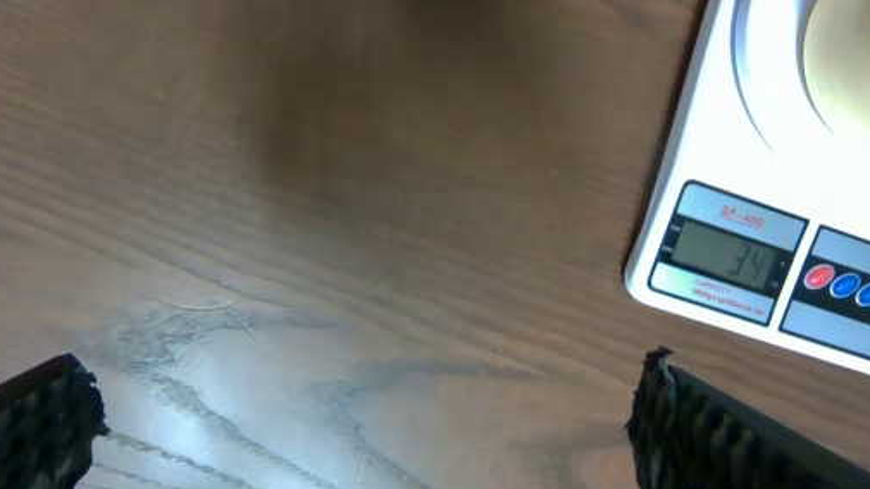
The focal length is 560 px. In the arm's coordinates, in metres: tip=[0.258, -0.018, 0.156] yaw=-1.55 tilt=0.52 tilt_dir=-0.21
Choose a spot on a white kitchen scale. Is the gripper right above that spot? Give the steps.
White kitchen scale: at (776, 248)
Spot straight below the gripper: (320, 289)
Gap right in the image: about 0.216 m
Gap up in the image: about 0.021 m
Image right, in the arm's axes = (cos(yaw), sin(yaw)) = (cos(-1.55), sin(-1.55)) = (0.021, -1.000)
Image up, in the arm's axes = (-sin(yaw), cos(yaw)) = (1.000, 0.021)
Move = gap right * image right + gap up * image up = 0.216 * (0.021, -1.000) + 0.021 * (1.000, 0.021) = (0.026, -0.216) m
Goal = tip + move = (0.258, -0.018) + (0.026, -0.216) = (0.284, -0.234) m
Distance to move = sqrt(0.026^2 + (-0.216)^2) = 0.218 m
Lined up (within 0.02 m)? 0.218 >= 0.02, so no
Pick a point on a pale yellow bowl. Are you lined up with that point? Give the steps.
Pale yellow bowl: at (850, 85)
Spot straight below the gripper: (320, 289)
Gap right in the image: about 0.213 m
Gap up in the image: about 0.090 m
Image right, in the arm's axes = (cos(yaw), sin(yaw)) = (cos(-1.55), sin(-1.55)) = (0.021, -1.000)
Image up, in the arm's axes = (-sin(yaw), cos(yaw)) = (1.000, 0.021)
Move = gap right * image right + gap up * image up = 0.213 * (0.021, -1.000) + 0.090 * (1.000, 0.021) = (0.094, -0.211) m
Goal = tip + move = (0.258, -0.018) + (0.094, -0.211) = (0.352, -0.229) m
Distance to move = sqrt(0.094^2 + (-0.211)^2) = 0.231 m
Lined up (within 0.02 m)? 0.231 >= 0.02, so no
